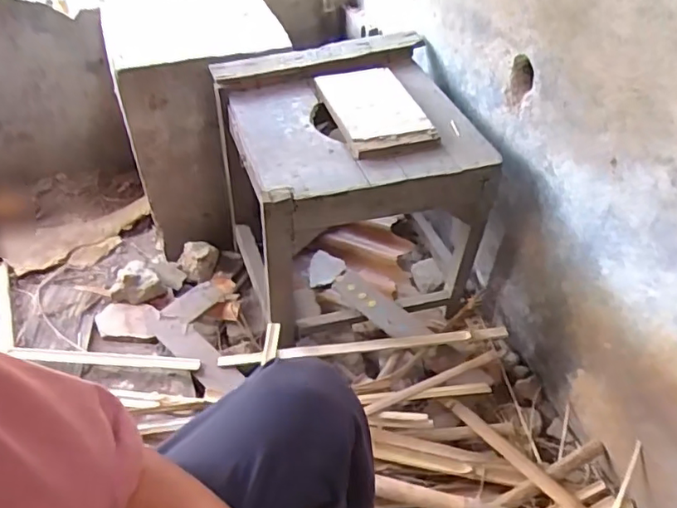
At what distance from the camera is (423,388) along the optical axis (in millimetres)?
1051

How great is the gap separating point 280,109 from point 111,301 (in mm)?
564

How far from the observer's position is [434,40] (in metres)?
1.194

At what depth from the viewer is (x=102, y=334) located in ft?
3.921

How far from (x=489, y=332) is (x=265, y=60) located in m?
0.699

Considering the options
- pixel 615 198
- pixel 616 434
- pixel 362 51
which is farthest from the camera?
pixel 362 51

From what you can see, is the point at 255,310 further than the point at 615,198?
Yes

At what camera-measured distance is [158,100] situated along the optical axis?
1.211 metres

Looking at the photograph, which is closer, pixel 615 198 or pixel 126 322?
pixel 615 198

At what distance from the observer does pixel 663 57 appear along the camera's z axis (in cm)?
72.0

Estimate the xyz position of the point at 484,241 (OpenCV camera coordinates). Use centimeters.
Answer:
(30.8, -2.5, 121.1)

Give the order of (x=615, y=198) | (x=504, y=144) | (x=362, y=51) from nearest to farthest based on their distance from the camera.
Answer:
(x=615, y=198), (x=504, y=144), (x=362, y=51)

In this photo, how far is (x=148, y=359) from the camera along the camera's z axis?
3.719 ft

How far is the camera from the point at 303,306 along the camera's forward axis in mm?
1258

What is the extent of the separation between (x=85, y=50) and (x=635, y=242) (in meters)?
1.238

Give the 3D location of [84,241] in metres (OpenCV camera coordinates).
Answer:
(-0.620, -0.031, 1.405)

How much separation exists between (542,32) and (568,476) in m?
0.759

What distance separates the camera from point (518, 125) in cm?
100.0

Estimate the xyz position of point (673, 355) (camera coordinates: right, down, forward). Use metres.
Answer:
(0.466, 0.141, 0.801)

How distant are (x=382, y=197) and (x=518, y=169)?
0.951 feet

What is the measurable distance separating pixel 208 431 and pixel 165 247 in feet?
3.251

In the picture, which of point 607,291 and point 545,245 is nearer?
point 607,291

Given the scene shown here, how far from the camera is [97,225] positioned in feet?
4.669
